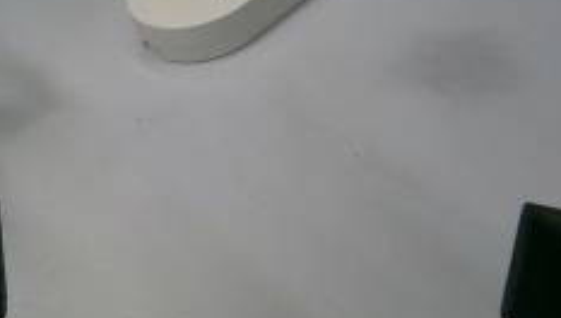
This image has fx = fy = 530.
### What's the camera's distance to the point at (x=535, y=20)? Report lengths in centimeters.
32.4

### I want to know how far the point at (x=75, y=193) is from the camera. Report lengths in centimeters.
29.0

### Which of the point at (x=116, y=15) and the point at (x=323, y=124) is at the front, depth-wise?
point at (x=323, y=124)

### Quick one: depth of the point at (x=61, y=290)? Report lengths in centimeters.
25.1

